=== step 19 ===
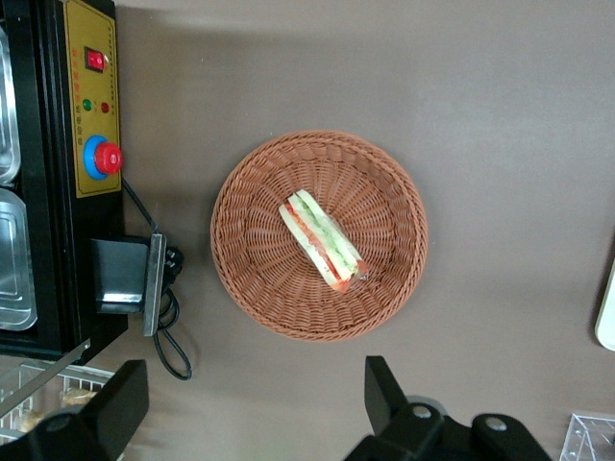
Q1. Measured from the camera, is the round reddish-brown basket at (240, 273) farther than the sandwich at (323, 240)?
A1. yes

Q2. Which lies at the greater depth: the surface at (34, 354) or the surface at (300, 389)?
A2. The farther one is the surface at (300, 389).

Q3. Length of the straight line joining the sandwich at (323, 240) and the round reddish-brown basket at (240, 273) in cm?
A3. Looks like 15.1 centimeters.

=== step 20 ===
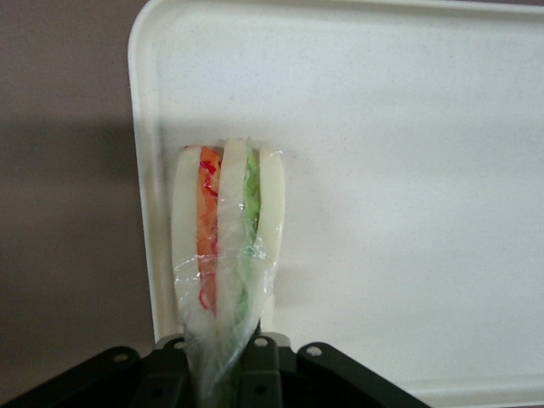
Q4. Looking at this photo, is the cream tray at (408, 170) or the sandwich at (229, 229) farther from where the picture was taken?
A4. The farther one is the cream tray.

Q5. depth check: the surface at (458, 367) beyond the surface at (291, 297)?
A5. yes

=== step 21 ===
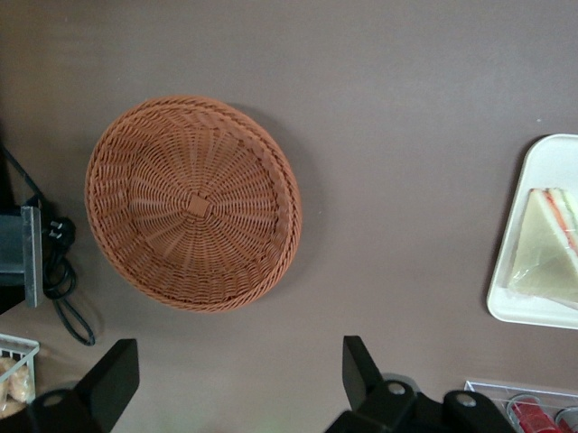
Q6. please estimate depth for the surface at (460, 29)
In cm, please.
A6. Around 40.8 centimeters.

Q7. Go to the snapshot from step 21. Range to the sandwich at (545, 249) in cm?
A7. The depth is 43.5 centimeters.

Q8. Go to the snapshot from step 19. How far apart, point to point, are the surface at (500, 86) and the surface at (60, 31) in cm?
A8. Close to 53.6 centimeters.

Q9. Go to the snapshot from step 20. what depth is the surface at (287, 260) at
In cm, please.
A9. 20.7 centimeters, roughly.

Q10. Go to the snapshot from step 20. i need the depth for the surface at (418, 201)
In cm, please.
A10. It's about 20.4 centimeters away.

